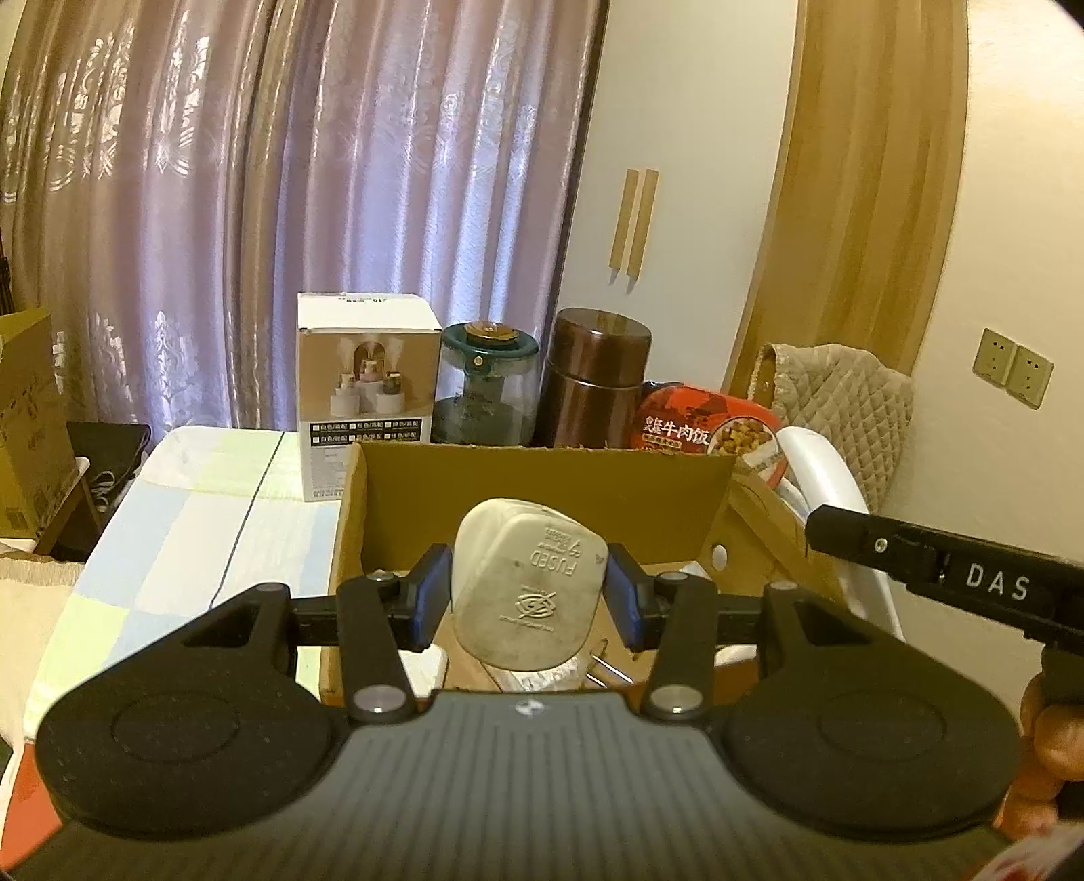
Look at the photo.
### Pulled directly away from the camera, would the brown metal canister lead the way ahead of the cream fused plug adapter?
yes

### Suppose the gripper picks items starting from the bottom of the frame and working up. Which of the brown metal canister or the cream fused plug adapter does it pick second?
the brown metal canister

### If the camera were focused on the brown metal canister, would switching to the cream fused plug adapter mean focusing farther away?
no

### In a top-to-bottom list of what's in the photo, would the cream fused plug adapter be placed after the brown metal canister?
yes

